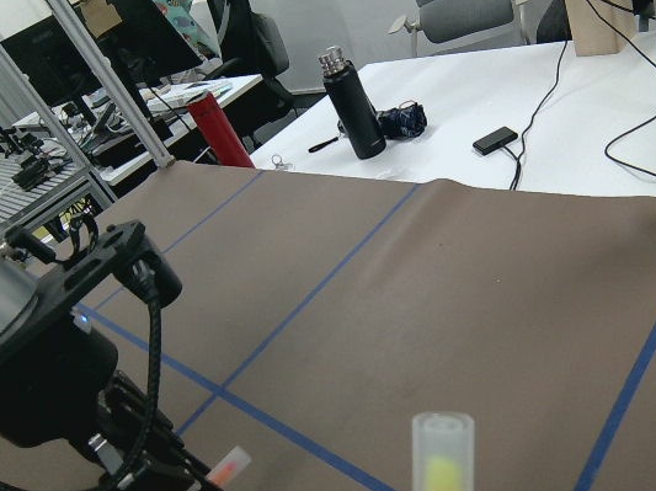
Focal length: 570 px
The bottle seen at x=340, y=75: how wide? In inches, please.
2.7 inches
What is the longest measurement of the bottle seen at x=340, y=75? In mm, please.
228 millimeters
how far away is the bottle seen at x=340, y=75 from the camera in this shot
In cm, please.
111.5 centimeters
